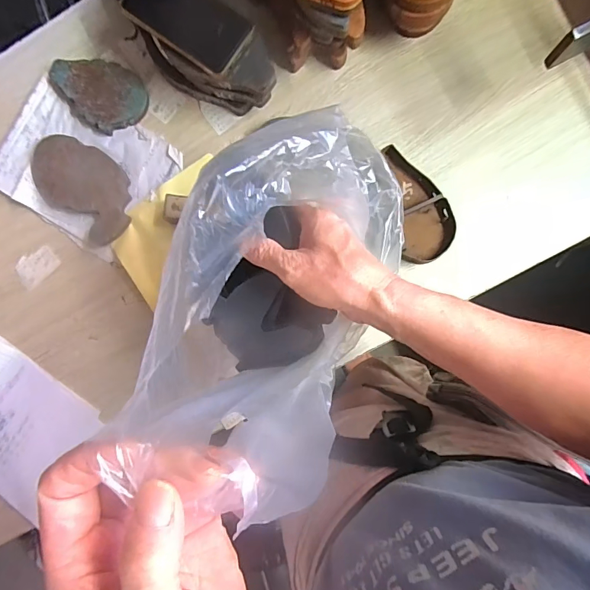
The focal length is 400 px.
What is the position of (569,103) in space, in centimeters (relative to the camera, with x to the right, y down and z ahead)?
(36.6, -25.2, 57.9)

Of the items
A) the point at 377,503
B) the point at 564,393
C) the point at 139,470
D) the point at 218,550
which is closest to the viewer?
the point at 139,470

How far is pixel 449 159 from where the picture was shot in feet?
1.944

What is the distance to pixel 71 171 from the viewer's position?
0.594 m

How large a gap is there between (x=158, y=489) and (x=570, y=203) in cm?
63.5

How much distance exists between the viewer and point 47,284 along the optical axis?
606mm

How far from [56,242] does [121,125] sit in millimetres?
204

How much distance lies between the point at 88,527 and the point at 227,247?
17.0 centimetres

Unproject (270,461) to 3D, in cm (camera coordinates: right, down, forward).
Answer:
(-1.3, 8.8, 20.2)

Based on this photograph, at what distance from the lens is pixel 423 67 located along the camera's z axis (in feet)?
2.009

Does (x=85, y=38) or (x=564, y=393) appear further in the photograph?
(x=85, y=38)

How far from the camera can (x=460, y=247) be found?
58.9cm

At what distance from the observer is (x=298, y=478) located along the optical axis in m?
0.205

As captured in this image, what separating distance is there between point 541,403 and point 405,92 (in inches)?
19.31

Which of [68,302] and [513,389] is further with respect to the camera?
[68,302]

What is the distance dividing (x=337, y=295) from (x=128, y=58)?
559 mm

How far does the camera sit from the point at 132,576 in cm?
12.9

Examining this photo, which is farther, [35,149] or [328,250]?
[35,149]

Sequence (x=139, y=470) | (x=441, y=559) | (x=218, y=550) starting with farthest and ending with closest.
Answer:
1. (x=441, y=559)
2. (x=218, y=550)
3. (x=139, y=470)

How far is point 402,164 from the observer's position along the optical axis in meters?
0.579

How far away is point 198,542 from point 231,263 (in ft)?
0.512

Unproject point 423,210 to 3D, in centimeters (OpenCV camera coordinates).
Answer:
(17.5, -11.3, 57.3)

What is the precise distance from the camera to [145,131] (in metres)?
0.620
